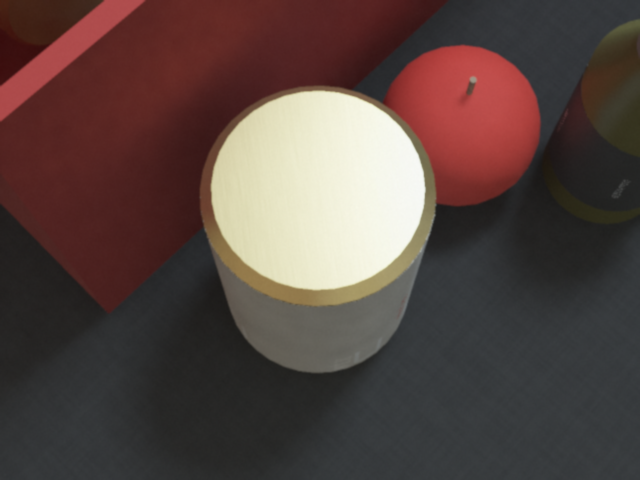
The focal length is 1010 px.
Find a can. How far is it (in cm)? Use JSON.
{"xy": [317, 224], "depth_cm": 31.0}
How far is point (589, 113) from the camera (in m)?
0.365
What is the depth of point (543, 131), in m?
0.441
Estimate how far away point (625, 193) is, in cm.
39.4
